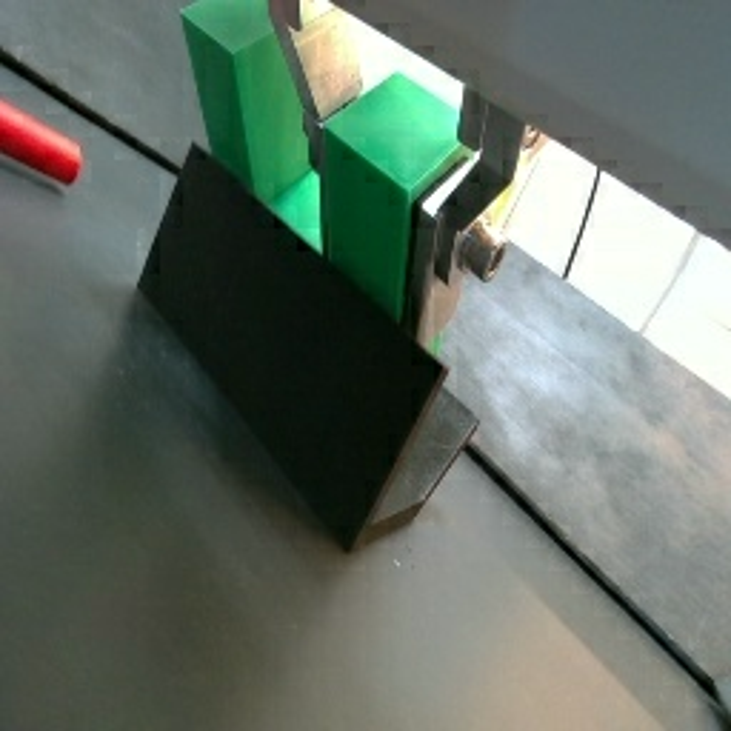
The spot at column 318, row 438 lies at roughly 5 in from the camera.
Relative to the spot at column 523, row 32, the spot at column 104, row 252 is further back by 5 in.
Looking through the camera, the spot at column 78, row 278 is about 6 in away.
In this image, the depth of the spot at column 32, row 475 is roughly 3 in.
